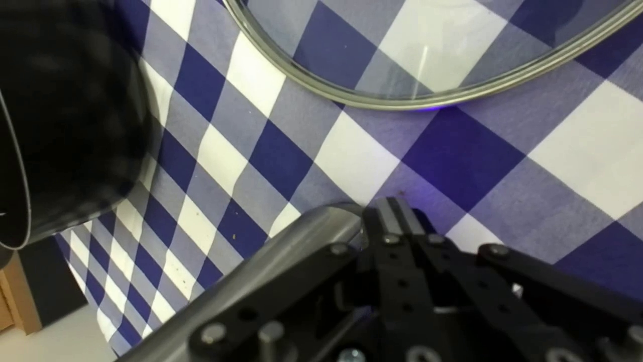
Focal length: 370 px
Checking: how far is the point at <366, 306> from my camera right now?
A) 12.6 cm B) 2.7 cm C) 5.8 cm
A)
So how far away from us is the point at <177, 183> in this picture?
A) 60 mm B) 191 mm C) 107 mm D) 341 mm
D)
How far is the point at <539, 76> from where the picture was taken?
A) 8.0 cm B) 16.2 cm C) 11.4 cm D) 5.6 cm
B)
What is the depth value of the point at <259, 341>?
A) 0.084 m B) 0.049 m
A)
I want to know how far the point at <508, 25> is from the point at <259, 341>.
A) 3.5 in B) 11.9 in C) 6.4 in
C)
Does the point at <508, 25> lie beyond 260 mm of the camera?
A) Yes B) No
B)
